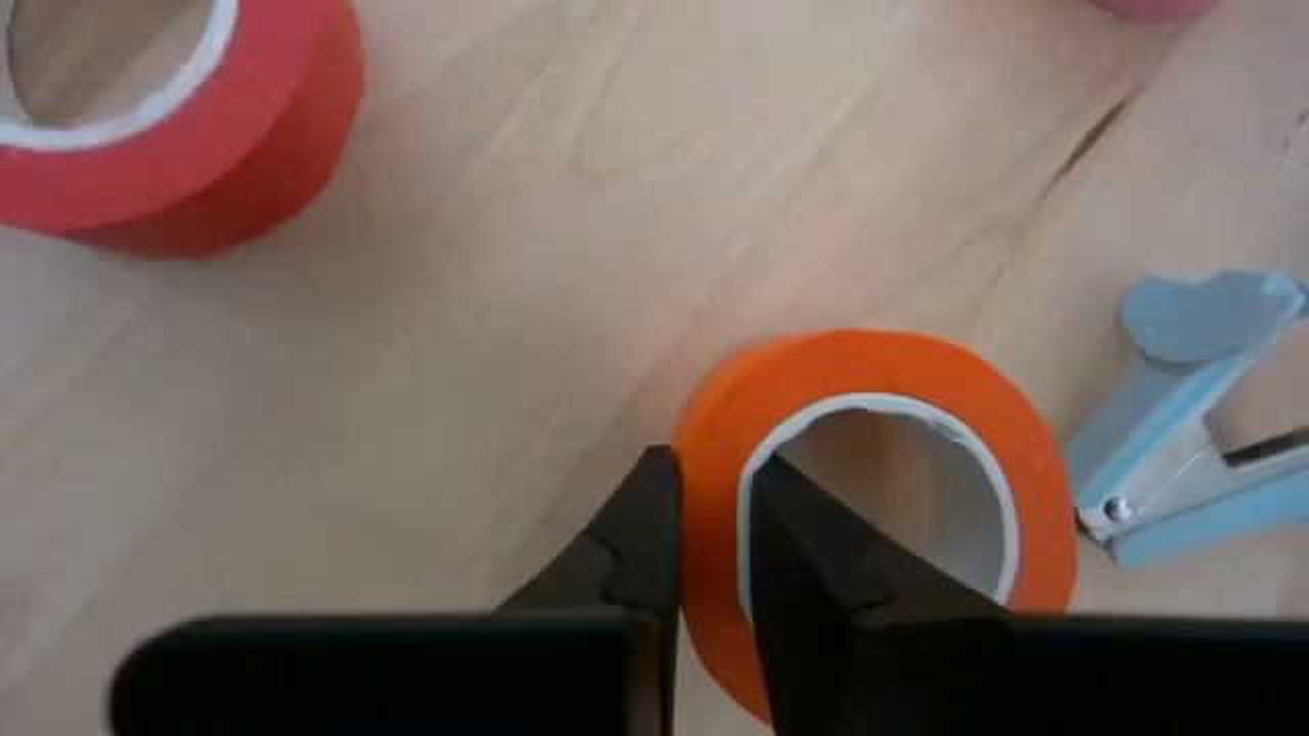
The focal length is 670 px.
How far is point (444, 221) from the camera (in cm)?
10.9
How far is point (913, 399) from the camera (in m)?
0.10
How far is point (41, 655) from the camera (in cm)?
9.8
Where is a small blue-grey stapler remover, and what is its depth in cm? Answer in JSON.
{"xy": [1195, 430], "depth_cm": 11.5}
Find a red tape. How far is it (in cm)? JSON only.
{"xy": [164, 103], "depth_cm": 8.1}
